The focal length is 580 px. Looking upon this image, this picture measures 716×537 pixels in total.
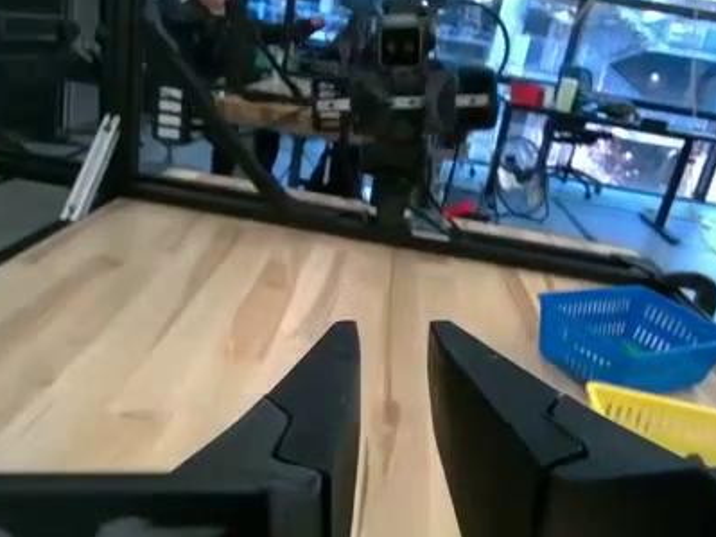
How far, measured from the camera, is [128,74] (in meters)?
0.717

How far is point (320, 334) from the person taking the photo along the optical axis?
529mm

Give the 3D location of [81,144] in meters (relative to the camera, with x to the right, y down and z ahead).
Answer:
(-0.371, -0.166, 0.773)

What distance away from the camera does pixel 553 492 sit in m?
0.064

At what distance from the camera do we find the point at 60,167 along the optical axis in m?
0.767

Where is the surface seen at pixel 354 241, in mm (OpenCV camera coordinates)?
(-5, -35, 754)

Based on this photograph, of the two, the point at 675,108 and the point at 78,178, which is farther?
the point at 675,108

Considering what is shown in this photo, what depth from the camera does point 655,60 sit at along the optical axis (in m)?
3.809

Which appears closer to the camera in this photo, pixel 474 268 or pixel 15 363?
pixel 15 363

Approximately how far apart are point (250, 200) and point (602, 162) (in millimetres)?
3564

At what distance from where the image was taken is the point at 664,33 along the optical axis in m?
3.754

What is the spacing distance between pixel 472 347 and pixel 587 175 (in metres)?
4.086

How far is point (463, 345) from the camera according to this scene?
9.7 cm

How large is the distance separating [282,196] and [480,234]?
0.895 ft

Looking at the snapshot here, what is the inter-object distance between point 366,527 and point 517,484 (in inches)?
11.37

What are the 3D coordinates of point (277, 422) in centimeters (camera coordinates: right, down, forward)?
(-1.0, 1.8, 6.9)

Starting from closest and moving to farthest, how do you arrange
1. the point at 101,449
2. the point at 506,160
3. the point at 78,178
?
1. the point at 101,449
2. the point at 78,178
3. the point at 506,160

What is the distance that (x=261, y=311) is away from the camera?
550 millimetres

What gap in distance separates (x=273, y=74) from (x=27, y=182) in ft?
3.822

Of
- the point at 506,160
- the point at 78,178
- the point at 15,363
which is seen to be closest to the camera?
the point at 15,363

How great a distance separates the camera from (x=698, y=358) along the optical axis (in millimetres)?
518

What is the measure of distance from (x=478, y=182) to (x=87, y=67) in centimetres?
301.3

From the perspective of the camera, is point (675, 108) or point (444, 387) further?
point (675, 108)
